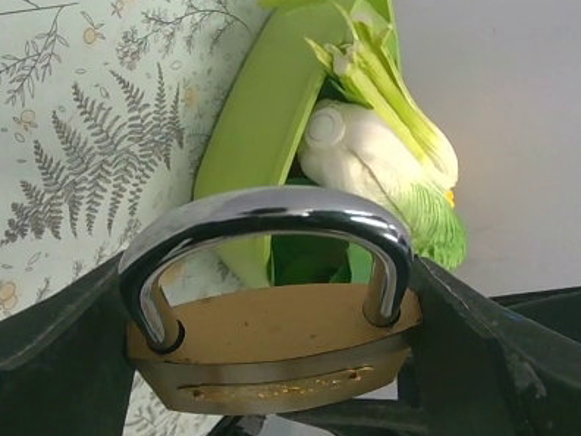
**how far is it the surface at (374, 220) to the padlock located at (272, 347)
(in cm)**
4 cm

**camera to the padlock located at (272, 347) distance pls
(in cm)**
13 cm

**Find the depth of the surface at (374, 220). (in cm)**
10 cm

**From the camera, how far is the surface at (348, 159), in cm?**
39 cm

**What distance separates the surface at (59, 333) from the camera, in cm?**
9 cm

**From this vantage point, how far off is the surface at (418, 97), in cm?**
73 cm

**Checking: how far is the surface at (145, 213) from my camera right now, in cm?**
39 cm

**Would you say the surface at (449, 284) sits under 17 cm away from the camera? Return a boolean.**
true

